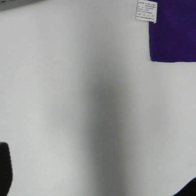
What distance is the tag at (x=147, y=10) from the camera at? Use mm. Approximately 345mm
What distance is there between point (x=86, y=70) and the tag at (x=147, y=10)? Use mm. Approximately 116mm
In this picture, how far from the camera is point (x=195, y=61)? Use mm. Approximately 357mm
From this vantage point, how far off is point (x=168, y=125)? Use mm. Approximately 354mm
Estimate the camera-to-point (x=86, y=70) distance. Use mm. Approximately 349mm
